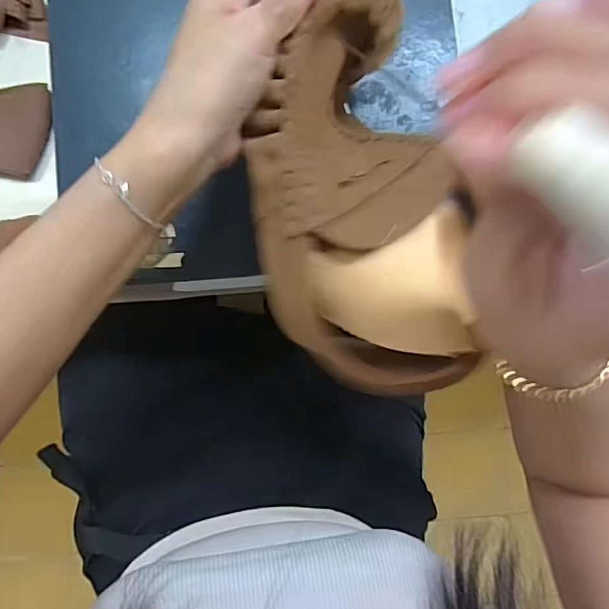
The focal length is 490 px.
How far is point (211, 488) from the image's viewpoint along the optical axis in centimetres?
41.3

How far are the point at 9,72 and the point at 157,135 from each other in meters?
0.234

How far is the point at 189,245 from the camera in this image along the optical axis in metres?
0.352

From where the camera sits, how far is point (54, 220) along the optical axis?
220 mm

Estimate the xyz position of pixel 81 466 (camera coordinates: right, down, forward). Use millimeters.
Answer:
(-226, 161, 491)

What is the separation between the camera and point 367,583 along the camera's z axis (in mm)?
259

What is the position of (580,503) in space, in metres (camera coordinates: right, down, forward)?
(0.149, 0.107, 0.290)

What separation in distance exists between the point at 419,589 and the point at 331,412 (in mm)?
190

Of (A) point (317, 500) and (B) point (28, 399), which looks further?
(A) point (317, 500)

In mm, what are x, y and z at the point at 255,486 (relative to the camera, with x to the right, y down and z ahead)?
(-42, 143, 402)

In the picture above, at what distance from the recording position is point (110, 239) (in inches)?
8.90

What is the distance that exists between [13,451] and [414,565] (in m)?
0.528

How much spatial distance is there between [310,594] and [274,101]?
0.246 meters

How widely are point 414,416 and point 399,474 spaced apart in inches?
2.70

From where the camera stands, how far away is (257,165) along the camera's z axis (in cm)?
24.3

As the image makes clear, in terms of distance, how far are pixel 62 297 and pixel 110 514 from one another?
0.897ft

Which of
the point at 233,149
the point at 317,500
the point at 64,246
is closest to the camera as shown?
the point at 64,246

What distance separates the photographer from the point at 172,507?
16.15 inches

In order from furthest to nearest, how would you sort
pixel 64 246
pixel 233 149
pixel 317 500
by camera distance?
1. pixel 317 500
2. pixel 233 149
3. pixel 64 246

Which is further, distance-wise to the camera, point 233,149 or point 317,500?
point 317,500

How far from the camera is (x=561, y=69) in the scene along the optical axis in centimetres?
10.5

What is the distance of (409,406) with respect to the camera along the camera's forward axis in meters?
0.554
